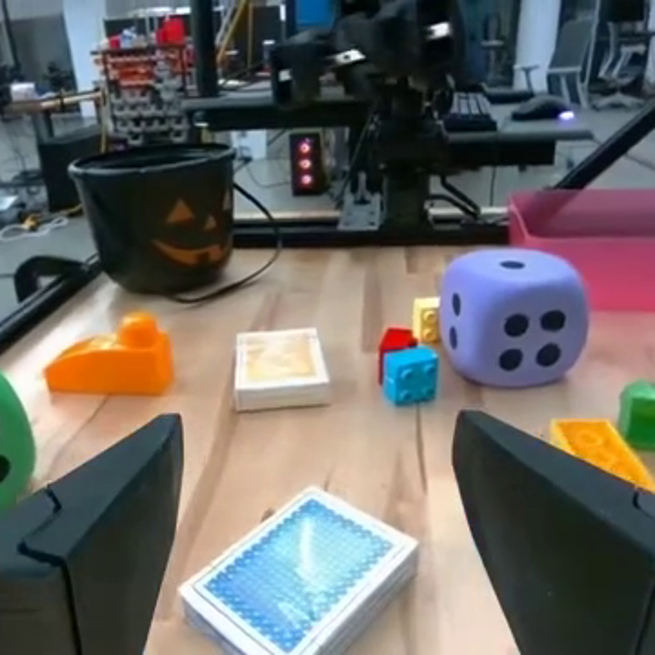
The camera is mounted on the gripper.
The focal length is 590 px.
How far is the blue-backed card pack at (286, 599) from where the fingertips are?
6.4 inches

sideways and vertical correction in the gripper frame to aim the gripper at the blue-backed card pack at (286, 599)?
0.1 inches to the left, 5.2 inches down

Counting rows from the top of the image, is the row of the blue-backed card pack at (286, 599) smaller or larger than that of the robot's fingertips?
larger

